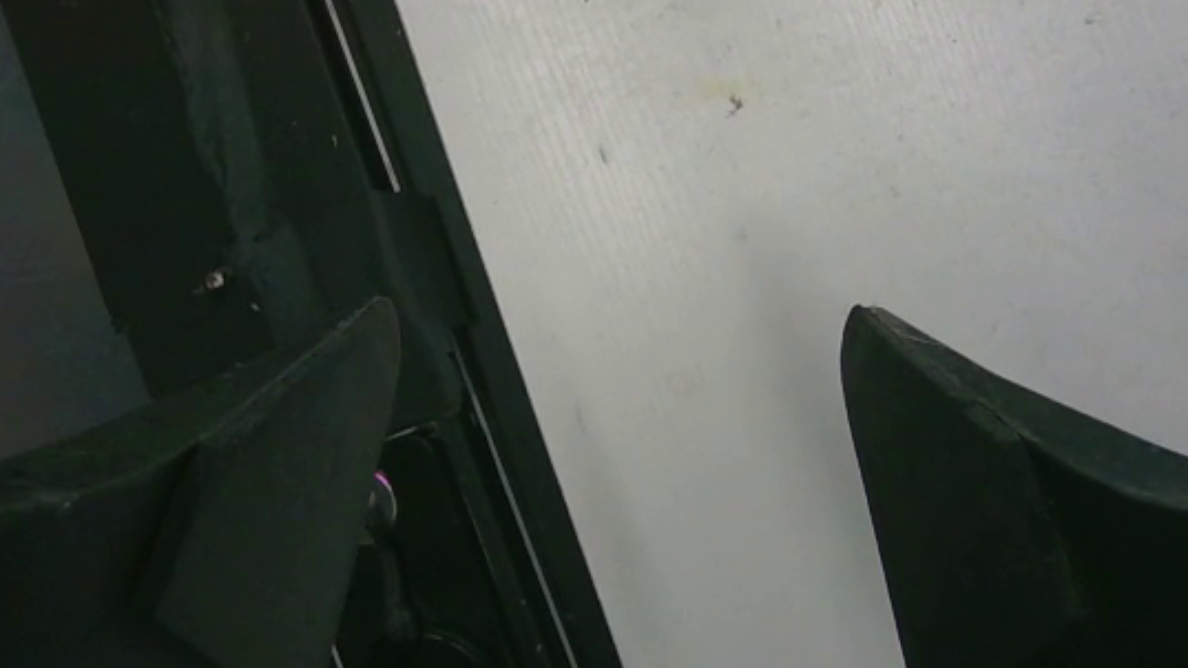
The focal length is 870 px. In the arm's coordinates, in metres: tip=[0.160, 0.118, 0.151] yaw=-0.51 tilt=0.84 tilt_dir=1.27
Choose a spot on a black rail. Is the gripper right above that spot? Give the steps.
Black rail: at (153, 21)
Where the gripper would land: (725, 249)
Error right in the picture ≈ -0.231 m
Error up in the picture ≈ 0.087 m
Picture right, in the arm's axes = (cos(yaw), sin(yaw)) = (cos(-0.51), sin(-0.51)) = (0.873, -0.488)
Picture up, in the arm's axes = (-sin(yaw), cos(yaw)) = (0.488, 0.873)
Move = error right × picture right + error up × picture up = -0.231 × (0.873, -0.488) + 0.087 × (0.488, 0.873) = (-0.159, 0.189) m
New position = tip + move = (0.160, 0.118) + (-0.159, 0.189) = (0.001, 0.307) m
Length of the move = √((-0.159)² + 0.189²) = 0.247 m
Lined up (within 0.02 m)? 0.247 ≥ 0.02, so no
